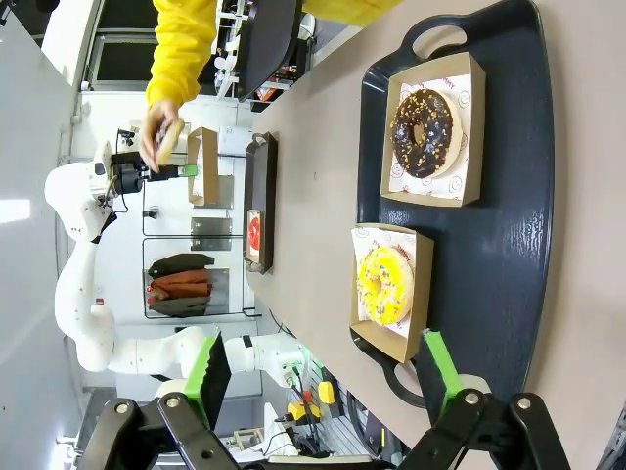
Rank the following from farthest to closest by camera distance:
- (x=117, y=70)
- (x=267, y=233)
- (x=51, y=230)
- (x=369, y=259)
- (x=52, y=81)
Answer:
(x=117, y=70) → (x=51, y=230) → (x=52, y=81) → (x=267, y=233) → (x=369, y=259)

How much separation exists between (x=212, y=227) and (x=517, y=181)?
14.329ft

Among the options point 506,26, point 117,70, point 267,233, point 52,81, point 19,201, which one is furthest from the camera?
point 117,70

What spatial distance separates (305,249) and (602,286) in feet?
1.910

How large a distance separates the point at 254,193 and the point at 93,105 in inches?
157.31

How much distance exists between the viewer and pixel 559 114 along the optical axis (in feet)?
0.740

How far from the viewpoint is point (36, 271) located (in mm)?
2720

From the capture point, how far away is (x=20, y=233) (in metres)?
2.376

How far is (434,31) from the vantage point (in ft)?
1.124

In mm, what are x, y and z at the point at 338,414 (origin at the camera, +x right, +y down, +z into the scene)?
(67, 459, 876)

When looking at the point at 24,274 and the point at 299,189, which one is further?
the point at 24,274

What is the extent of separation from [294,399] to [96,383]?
13.727ft

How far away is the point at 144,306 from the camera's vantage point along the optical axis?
4111 millimetres

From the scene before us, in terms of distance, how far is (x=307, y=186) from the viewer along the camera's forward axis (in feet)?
2.376

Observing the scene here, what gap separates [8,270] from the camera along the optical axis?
84.06 inches

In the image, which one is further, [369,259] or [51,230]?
[51,230]

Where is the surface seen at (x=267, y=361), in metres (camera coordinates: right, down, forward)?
(-0.146, 0.374, 1.074)

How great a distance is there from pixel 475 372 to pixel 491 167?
0.197m

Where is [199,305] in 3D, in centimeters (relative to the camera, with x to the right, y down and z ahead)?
(-139.6, 76.1, 412.5)

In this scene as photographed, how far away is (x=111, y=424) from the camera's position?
0.256ft

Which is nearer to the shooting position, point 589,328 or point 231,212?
point 589,328

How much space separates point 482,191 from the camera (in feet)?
1.009

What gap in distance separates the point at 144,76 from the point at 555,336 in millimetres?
5025
